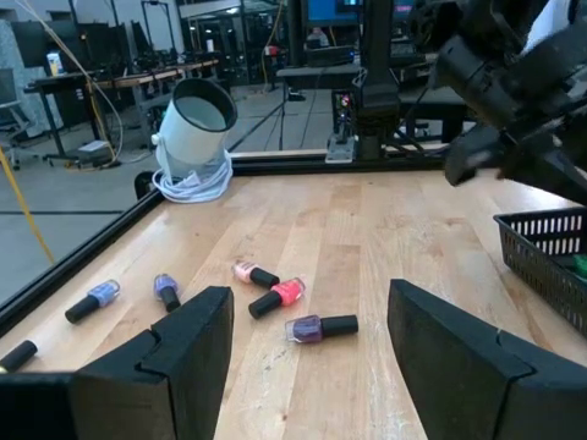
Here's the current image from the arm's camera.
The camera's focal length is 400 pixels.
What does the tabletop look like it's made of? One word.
Wood

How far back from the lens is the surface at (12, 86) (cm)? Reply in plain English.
That's 348.5 centimetres.

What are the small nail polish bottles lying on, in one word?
Table

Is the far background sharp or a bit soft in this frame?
A bit soft

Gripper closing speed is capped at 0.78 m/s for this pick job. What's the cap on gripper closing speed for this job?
0.78 m/s

